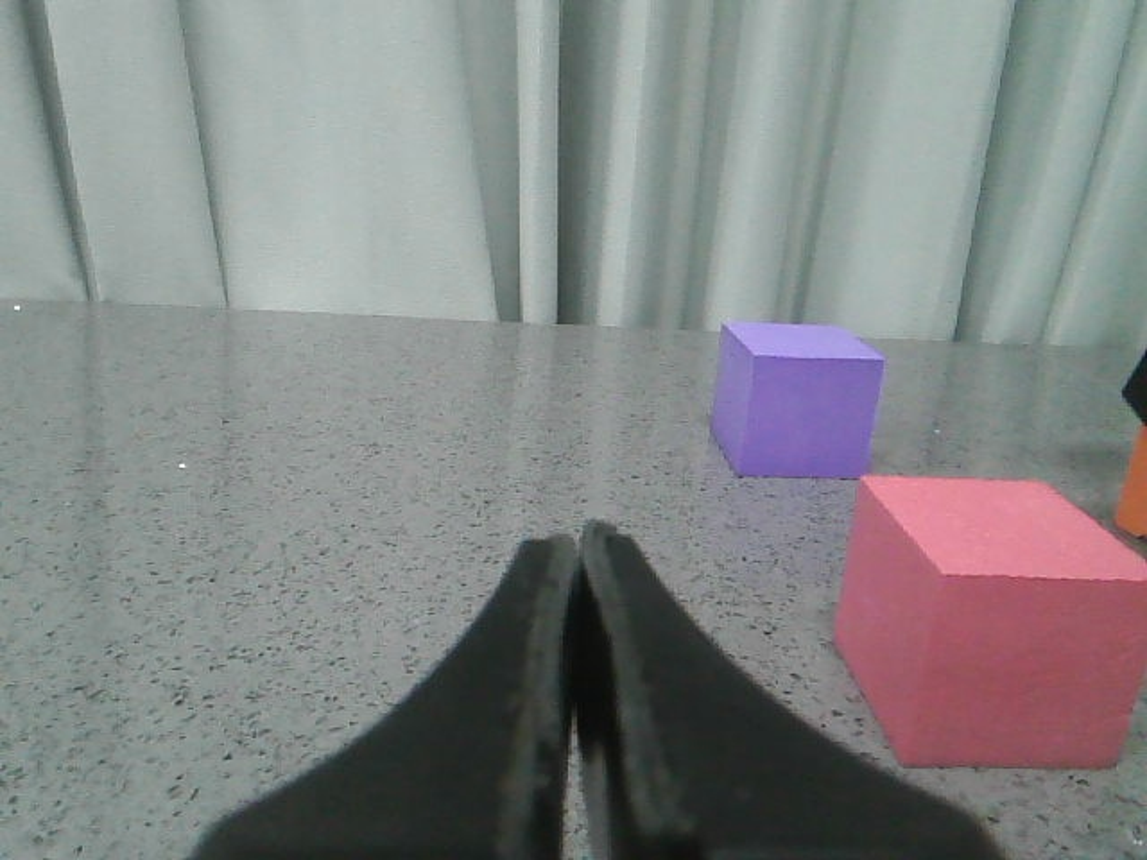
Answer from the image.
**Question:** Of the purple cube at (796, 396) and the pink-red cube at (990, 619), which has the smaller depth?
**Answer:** pink-red cube

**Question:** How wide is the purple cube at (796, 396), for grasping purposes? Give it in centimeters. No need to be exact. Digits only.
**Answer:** 8

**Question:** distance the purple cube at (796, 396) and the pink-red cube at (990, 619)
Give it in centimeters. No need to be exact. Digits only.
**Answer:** 19

